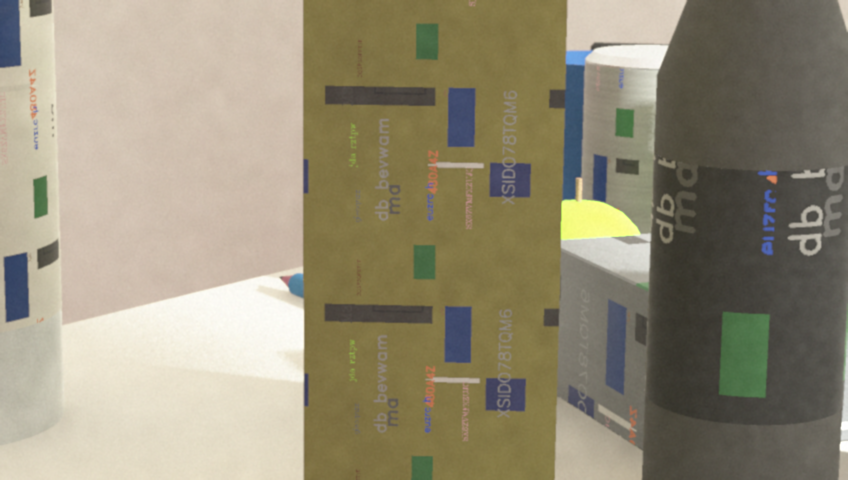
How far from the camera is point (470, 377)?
0.491 metres

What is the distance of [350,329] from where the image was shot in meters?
0.489

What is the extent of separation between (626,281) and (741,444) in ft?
0.378

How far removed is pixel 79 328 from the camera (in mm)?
799

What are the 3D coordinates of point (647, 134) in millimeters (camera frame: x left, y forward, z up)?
(-104, 865, 49)

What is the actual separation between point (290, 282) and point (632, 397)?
25.3 cm

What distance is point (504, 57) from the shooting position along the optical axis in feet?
1.552

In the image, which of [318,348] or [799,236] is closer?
[318,348]

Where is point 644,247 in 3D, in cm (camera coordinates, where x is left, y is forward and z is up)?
(-8.3, 69.7, -0.3)

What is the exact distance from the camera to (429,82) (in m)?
0.475

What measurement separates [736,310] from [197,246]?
12.169 feet

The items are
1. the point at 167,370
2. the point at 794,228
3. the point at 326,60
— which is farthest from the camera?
the point at 167,370

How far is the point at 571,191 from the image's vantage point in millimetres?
964

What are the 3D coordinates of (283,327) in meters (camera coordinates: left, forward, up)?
(0.061, 0.805, -0.038)

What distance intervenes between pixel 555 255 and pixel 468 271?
23 millimetres

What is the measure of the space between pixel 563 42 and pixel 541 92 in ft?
0.046

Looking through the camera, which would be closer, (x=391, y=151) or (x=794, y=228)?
(x=391, y=151)

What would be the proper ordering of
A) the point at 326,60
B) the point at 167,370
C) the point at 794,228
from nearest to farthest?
the point at 326,60 → the point at 794,228 → the point at 167,370

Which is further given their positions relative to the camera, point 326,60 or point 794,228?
point 794,228

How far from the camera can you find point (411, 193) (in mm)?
481

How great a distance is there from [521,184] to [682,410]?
10.7 centimetres

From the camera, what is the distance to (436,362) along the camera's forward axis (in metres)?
0.490

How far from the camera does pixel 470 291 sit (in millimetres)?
486
